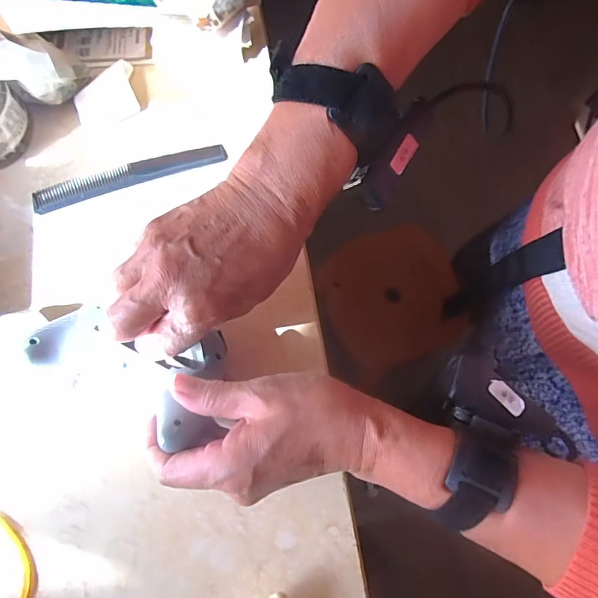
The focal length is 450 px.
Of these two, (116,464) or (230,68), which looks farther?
(230,68)

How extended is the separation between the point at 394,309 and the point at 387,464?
2.291 feet

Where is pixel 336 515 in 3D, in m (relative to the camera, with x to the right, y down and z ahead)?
(0.027, 0.154, 0.321)

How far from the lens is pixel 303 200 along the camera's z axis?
0.257 metres

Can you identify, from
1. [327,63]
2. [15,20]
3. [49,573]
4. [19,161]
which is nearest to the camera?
[327,63]

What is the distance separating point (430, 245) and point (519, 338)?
0.524 m

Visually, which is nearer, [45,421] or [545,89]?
[45,421]

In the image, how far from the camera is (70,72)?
0.405 metres

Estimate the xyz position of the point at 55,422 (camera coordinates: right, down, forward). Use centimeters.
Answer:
(-18.1, 9.2, 33.7)

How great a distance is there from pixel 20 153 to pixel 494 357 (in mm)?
506

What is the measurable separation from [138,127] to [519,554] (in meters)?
0.436

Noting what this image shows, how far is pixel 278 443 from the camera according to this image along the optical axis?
25.3cm

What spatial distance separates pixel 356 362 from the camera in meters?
0.898

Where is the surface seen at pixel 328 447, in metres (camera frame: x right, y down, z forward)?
(0.017, 0.086, 0.260)

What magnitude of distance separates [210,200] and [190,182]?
171 mm

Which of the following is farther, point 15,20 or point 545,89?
point 545,89

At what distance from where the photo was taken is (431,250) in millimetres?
940

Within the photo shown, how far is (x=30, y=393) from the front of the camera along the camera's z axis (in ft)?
1.112

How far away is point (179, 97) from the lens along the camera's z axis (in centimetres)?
43.2

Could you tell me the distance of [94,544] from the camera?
31.6 centimetres

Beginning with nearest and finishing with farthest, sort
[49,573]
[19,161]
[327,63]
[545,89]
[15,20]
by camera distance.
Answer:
[327,63]
[49,573]
[15,20]
[19,161]
[545,89]

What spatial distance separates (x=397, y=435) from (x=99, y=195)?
1.032 feet

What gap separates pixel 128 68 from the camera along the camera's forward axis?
432 millimetres
